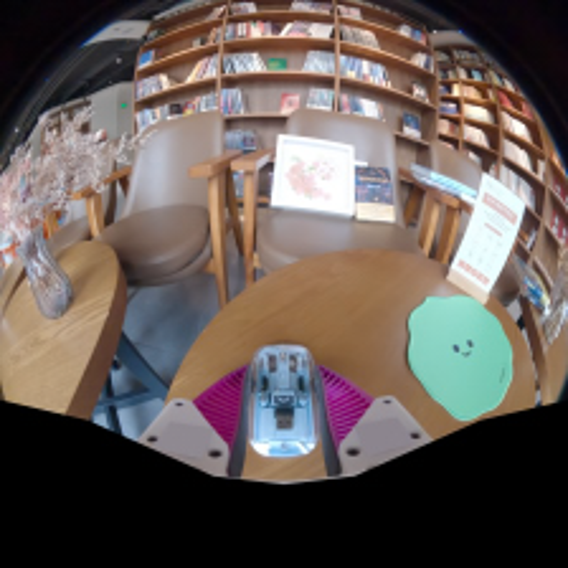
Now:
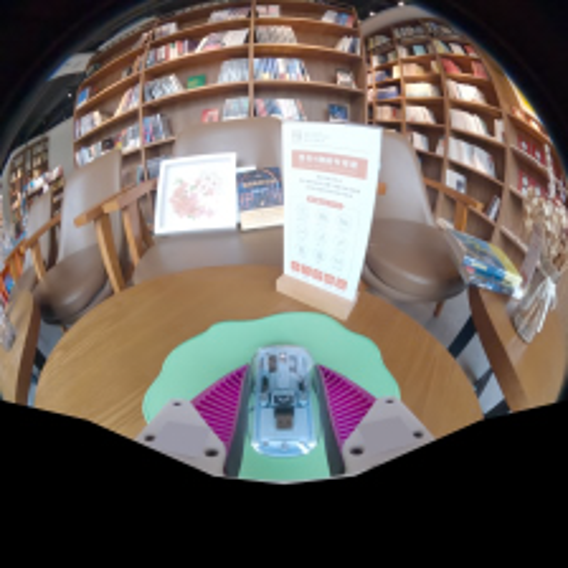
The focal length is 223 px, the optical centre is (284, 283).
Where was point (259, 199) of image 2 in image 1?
[374, 194]
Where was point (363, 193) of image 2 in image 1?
[512, 232]
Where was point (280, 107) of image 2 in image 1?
[362, 107]
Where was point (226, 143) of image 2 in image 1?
[341, 134]
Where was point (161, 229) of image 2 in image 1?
[276, 202]
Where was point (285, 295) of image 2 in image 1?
[452, 283]
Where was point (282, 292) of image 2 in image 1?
[450, 281]
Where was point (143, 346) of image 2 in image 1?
[375, 310]
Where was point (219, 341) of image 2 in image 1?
[433, 309]
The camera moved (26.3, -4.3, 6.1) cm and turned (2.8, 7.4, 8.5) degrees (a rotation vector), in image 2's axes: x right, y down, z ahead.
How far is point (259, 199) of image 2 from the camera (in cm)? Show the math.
Match in image 1: (374, 194)
Lens distortion: too large to triangulate
Depth by eye ≈ 70.7 cm
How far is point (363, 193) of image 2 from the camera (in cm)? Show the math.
Match in image 1: (512, 232)
Lens distortion: too large to triangulate
Depth by eye ≈ 18.9 cm
